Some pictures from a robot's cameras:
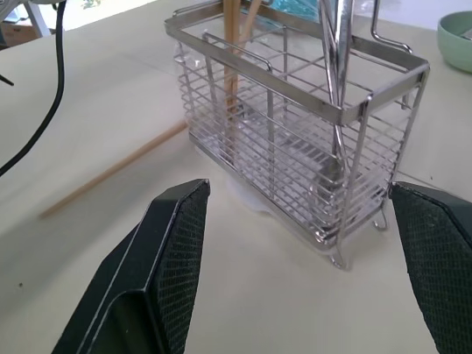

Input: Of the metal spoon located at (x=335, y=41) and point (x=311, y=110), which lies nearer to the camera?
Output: point (x=311, y=110)
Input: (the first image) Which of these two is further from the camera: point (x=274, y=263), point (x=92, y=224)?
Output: point (x=92, y=224)
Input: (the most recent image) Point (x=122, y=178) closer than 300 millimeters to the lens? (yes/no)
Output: no
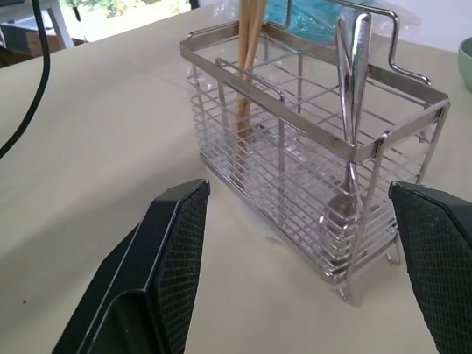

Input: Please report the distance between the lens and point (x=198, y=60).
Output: about 275 millimeters
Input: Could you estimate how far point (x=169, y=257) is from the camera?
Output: about 67 millimeters
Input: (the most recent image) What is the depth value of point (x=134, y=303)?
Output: about 58 millimeters
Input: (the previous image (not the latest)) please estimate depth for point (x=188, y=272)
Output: about 77 millimeters
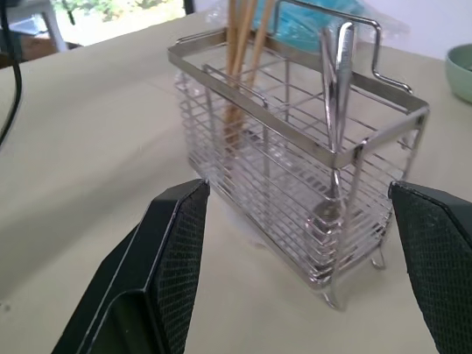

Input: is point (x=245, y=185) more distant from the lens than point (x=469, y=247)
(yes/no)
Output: yes
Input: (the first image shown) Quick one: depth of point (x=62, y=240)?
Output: about 306 millimeters
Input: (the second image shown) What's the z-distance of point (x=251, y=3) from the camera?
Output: about 315 millimeters
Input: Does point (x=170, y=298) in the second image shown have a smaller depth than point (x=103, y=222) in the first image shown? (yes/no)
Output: yes
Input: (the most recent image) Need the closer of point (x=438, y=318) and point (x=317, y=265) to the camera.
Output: point (x=438, y=318)
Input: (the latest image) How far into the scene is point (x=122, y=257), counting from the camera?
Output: about 63 millimeters
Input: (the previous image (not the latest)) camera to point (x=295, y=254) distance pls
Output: about 286 millimeters
